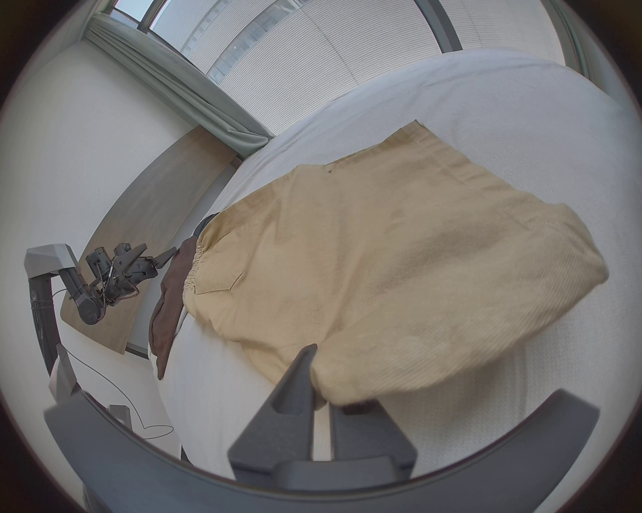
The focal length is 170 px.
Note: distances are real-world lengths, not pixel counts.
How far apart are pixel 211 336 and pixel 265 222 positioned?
19.0cm

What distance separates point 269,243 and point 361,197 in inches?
4.30

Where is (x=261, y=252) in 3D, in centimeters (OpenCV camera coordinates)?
(-6.3, -0.6, 18.5)

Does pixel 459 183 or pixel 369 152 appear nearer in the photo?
pixel 459 183

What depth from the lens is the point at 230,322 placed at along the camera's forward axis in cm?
15.2

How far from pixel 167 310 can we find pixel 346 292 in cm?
52.8

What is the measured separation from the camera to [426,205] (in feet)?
0.37

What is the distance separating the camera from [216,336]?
21.7cm

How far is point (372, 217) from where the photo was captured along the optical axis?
147mm

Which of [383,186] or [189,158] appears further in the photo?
[189,158]

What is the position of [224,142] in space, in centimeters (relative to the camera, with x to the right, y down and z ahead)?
(-67.6, -82.0, 100.0)

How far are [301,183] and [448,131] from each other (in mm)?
196

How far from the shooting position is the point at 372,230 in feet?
0.46

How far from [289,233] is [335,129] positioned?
0.35 metres

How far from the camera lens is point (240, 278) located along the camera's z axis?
200mm

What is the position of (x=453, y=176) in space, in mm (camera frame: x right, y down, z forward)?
(109, -66, 110)

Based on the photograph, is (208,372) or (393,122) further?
(393,122)

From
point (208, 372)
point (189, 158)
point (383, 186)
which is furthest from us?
point (189, 158)

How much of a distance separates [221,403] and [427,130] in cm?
38.9

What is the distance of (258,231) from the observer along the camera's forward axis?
227 mm

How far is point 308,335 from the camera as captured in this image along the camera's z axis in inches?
4.32

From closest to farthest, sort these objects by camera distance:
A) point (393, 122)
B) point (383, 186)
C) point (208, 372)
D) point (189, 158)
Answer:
point (383, 186) → point (208, 372) → point (393, 122) → point (189, 158)

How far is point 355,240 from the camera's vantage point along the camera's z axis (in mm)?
144
